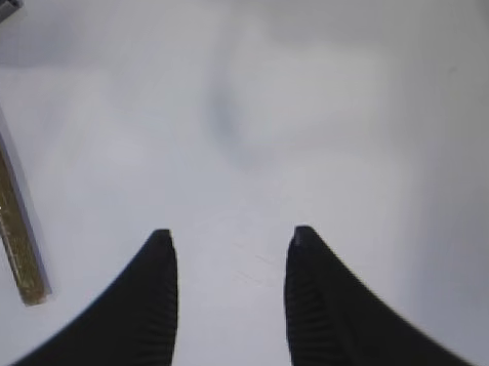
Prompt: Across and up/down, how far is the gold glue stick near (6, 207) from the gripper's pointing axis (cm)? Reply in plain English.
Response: Move the gripper 13.1 cm to the left and 9.3 cm down.

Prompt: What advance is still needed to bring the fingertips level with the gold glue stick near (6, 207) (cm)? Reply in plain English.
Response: I'd say 16.6 cm.

